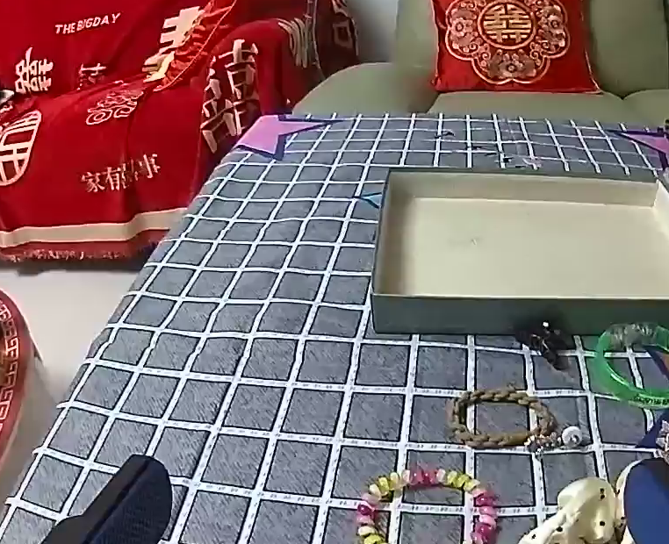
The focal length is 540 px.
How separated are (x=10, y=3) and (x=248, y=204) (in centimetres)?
193.4

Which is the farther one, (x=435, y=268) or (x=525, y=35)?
(x=525, y=35)

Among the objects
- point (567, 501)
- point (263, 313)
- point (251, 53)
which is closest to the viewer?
point (567, 501)

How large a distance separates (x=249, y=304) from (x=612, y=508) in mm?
306

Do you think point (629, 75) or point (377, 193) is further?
point (629, 75)

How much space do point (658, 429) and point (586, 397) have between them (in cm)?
5.3

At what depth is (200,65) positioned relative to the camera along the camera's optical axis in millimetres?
1271

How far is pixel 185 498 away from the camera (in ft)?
0.941

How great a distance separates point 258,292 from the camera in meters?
0.442

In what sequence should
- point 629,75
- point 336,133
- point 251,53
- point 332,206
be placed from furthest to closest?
point 629,75, point 251,53, point 336,133, point 332,206

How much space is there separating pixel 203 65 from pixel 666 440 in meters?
1.291

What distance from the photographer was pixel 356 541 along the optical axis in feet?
0.842

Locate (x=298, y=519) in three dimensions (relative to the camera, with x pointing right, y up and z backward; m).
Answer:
(-0.022, -0.134, -0.272)

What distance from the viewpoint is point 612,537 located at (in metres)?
0.205

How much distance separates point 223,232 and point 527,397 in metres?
0.334

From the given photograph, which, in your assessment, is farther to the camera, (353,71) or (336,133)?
(353,71)

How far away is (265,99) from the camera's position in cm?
117.0

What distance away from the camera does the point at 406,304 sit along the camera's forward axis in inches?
14.61

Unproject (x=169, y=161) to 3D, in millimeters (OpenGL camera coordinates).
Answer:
(-411, 276, -1285)

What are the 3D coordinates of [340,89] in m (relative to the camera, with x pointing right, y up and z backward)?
(0.006, 0.374, -1.070)

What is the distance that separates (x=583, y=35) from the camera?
46.62 inches

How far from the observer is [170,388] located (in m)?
0.362

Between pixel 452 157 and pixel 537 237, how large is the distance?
19.8 cm
